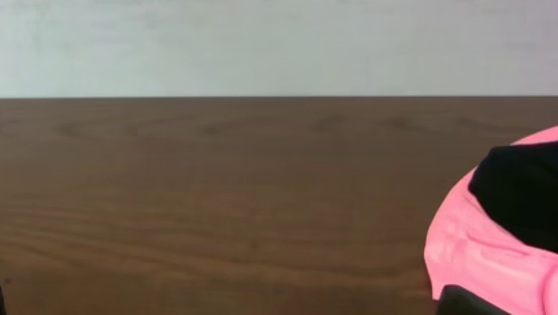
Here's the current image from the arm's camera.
Determine the additional camera distance of the spot at pixel <91, 83> over the spot at pixel <101, 204>. A rough figure will do. About 216mm.
Determine the additional camera distance of the spot at pixel <546, 69> over the spot at pixel <466, 262>. A rough figure will do. About 247mm.
Range to the spot at pixel <465, 251>? A rough figure will do. About 352mm.
So how far away from us is the spot at pixel <456, 209> in this picture? A rough figure will do. About 396mm.
please estimate depth for the spot at pixel <229, 77>
A rough figure will do. About 599mm.
What's the length of the vector from the spot at pixel <456, 209> to the spot at pixel <101, 204>? A rough figure will do. About 323mm.
What distance separates the spot at pixel <465, 251> from the spot at pixel <91, 83>? A rough figure will do. About 528mm.
How far off is the spot at pixel <466, 262> from the spot at pixel <546, 69>? A rough figure will do. About 366mm.
